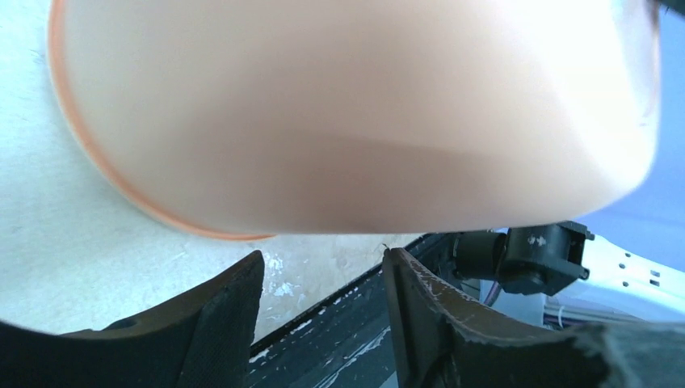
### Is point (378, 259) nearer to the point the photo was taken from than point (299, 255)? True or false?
False

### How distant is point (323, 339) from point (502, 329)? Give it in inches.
11.3 inches

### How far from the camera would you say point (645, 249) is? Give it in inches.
22.5 inches

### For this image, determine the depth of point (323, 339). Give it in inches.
12.8 inches

